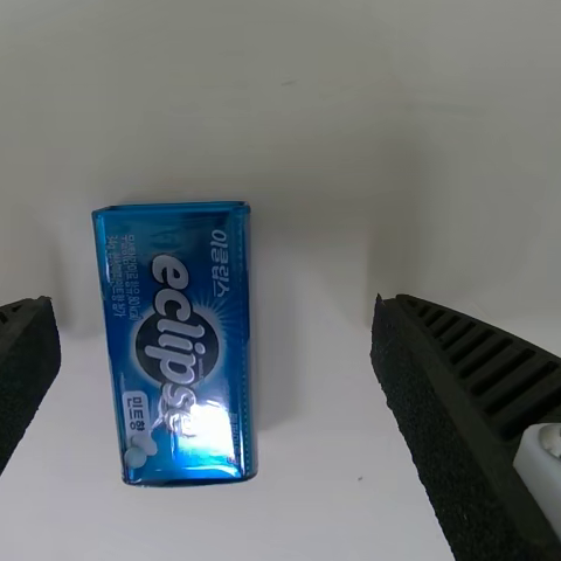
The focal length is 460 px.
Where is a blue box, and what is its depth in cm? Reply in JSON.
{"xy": [173, 262], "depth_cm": 11.3}
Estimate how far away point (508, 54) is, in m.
0.123
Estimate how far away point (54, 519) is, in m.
0.156
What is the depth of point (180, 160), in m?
0.128
